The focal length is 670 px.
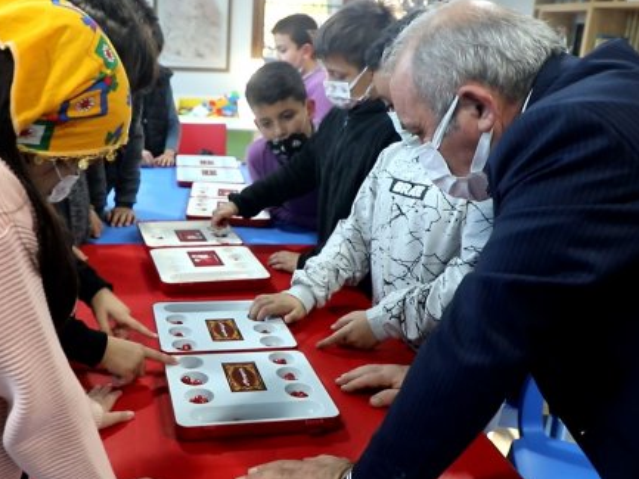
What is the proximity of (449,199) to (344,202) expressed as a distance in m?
0.40

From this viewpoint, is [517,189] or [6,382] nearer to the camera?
[6,382]

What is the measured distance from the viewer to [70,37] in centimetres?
63

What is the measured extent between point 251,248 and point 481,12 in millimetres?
1004

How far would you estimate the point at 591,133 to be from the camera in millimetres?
673

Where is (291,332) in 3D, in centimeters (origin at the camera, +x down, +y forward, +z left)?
(17, 125, 5)

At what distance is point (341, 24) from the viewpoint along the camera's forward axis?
1795 mm

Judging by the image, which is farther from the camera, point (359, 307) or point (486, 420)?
point (359, 307)

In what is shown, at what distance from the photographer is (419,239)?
52.8 inches

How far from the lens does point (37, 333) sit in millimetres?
584

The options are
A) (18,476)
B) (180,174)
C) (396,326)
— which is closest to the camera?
(18,476)

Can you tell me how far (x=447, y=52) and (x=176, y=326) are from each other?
0.66 metres

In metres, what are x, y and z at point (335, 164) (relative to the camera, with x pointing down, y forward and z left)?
(-0.19, 1.72, -0.04)

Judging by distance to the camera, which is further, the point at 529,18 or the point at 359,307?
the point at 359,307

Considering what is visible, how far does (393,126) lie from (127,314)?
767 millimetres

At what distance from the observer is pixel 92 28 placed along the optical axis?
666mm

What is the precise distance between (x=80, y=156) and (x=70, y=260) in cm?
11

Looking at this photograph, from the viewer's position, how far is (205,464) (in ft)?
2.76

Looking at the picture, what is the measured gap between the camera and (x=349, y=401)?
1.03 meters

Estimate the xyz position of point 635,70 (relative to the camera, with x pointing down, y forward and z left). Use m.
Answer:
(-0.19, 0.78, -0.35)

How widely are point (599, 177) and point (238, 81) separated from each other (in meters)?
5.31

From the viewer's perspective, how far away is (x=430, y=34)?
868mm

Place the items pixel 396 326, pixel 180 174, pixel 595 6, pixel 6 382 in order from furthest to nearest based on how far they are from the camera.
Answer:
pixel 595 6 > pixel 180 174 > pixel 396 326 > pixel 6 382
